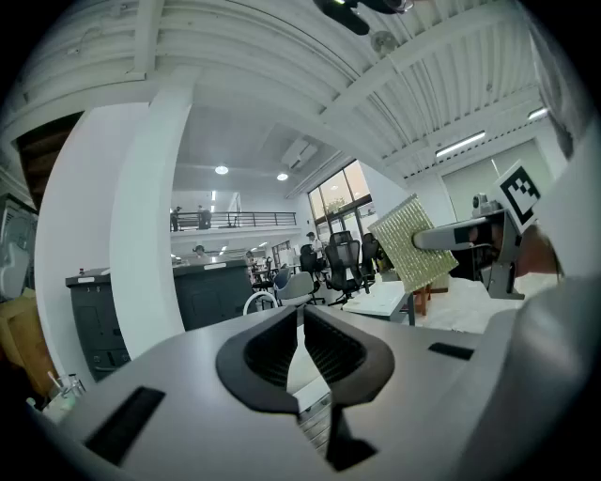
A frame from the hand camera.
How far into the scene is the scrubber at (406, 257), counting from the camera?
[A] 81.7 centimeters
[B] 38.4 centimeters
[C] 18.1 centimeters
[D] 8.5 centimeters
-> [C] 18.1 centimeters
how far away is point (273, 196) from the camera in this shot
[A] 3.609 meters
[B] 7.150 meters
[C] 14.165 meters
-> [B] 7.150 meters
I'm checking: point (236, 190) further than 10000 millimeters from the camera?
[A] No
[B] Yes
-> [A] No
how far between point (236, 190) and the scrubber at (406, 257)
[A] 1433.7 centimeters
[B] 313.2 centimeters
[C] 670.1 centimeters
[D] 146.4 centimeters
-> [C] 670.1 centimeters
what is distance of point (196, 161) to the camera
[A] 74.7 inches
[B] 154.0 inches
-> [B] 154.0 inches
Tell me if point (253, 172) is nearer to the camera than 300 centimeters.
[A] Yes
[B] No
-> [B] No
